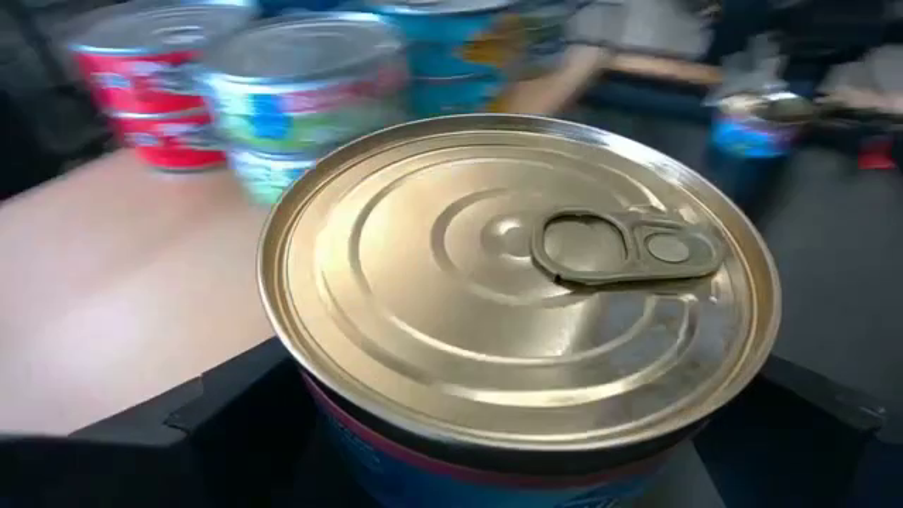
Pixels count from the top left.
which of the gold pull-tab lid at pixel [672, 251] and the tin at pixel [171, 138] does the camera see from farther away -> The tin
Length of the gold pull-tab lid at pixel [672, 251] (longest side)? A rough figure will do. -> 3 cm
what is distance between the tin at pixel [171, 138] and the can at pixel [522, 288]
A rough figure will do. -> 21 cm
